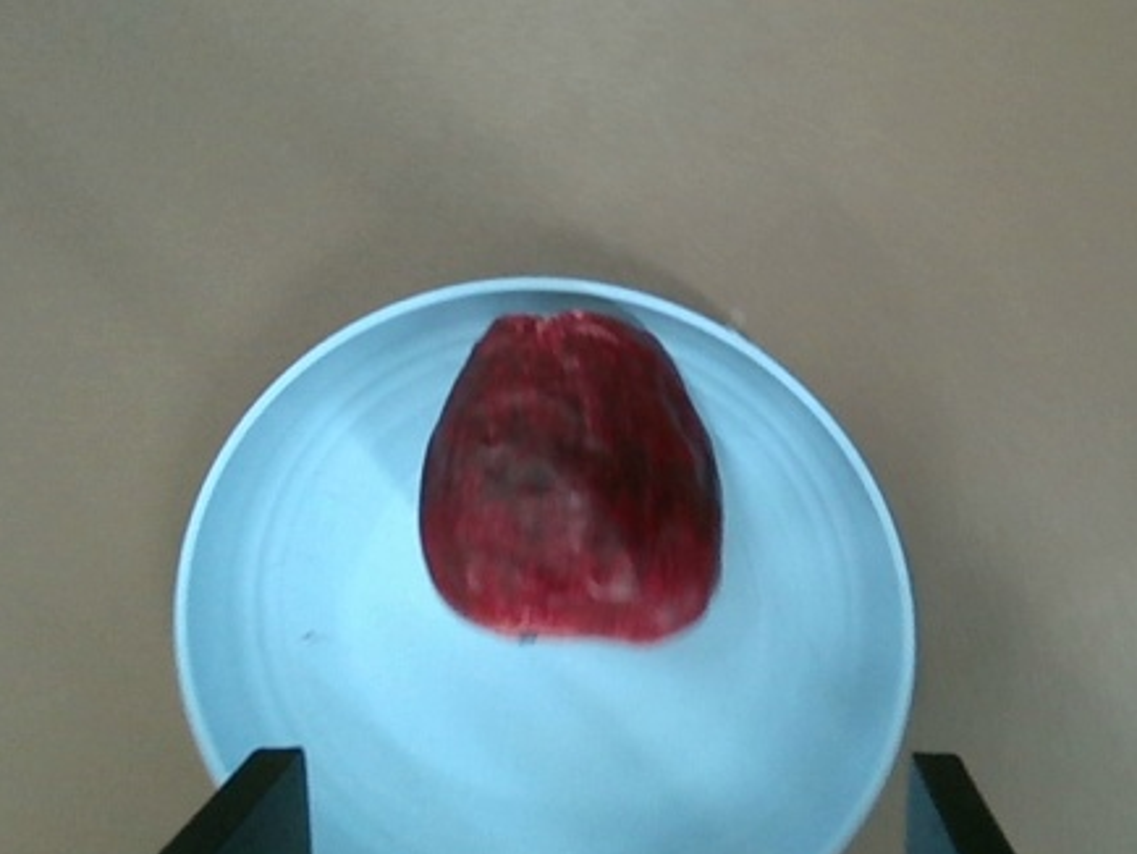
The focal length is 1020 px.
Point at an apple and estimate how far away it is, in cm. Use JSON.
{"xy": [572, 480], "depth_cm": 22.2}
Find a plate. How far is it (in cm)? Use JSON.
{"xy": [585, 847], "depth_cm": 30.1}
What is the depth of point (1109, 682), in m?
0.299
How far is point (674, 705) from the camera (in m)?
0.297
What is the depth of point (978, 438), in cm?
28.7
